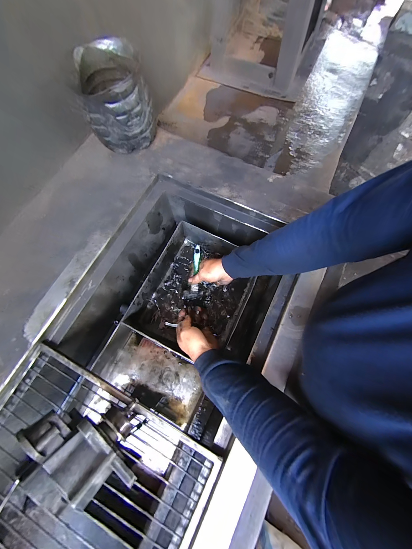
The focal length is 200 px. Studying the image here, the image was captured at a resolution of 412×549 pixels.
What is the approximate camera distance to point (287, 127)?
73.9 centimetres

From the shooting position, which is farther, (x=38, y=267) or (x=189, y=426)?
(x=189, y=426)

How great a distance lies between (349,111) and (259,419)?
42.39 inches

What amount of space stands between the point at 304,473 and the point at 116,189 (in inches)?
25.00

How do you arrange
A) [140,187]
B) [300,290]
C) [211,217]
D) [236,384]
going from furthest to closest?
[211,217] > [140,187] > [300,290] > [236,384]

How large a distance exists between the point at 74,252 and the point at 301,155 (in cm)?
78.7

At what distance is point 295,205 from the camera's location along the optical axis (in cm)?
49.2

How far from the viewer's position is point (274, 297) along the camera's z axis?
46.0 cm

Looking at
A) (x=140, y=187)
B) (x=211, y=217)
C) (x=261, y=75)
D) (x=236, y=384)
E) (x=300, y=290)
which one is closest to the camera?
(x=236, y=384)

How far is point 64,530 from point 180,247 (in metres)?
0.643

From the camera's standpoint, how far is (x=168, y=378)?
563 mm

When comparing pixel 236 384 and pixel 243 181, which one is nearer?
pixel 236 384

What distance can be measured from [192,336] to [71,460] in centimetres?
25.7

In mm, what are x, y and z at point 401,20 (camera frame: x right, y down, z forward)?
(850, -1107, 864)

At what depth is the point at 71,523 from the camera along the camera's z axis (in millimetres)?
342

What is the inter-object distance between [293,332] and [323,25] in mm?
1393

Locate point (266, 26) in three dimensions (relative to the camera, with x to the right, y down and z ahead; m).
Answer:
(0.265, -1.090, 0.874)

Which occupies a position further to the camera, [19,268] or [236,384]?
[19,268]

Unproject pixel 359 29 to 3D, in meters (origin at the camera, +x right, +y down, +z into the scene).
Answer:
(0.703, -1.123, 0.910)

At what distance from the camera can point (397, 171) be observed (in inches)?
10.05

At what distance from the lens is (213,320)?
60.0 centimetres

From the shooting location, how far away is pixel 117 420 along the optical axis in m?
0.338

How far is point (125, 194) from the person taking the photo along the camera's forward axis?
51.0cm
